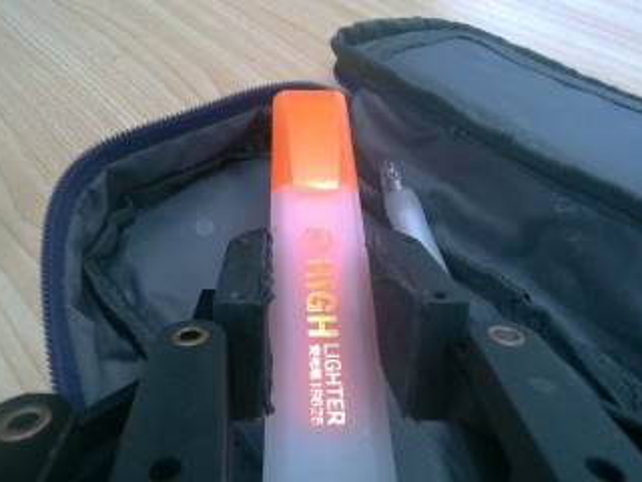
[INFO] the open pencil case @ column 564, row 151 → the orange highlighter @ column 315, row 272 length: 9.2 centimetres
[INFO] depth at point column 328, row 316: 8.9 centimetres
[INFO] depth to point column 245, row 358: 7.5 centimetres
[INFO] depth at the orange highlighter @ column 315, row 272: 9.4 centimetres
[INFO] more distant: point column 217, row 239 or point column 528, row 21: point column 528, row 21
[INFO] the open pencil case @ column 564, row 151 depth estimate: 13.7 centimetres
[INFO] point column 378, row 438 distance from viewpoint: 7.9 centimetres
[INFO] point column 99, row 233 z-depth: 13.7 centimetres
